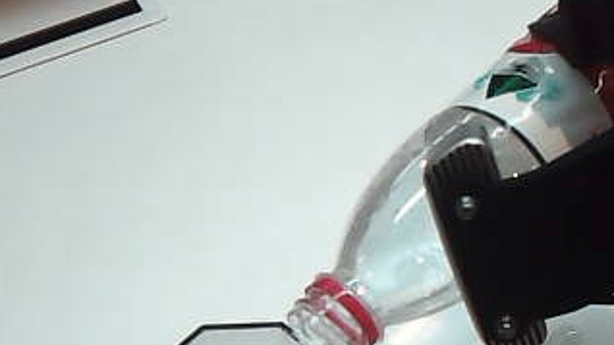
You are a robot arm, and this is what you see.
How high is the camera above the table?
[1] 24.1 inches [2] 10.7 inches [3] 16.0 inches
[3]
